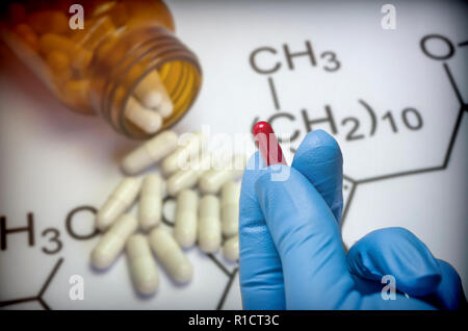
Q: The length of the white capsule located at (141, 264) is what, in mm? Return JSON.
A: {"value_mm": 19}
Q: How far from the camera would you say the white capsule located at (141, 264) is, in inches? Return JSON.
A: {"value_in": 7.7}
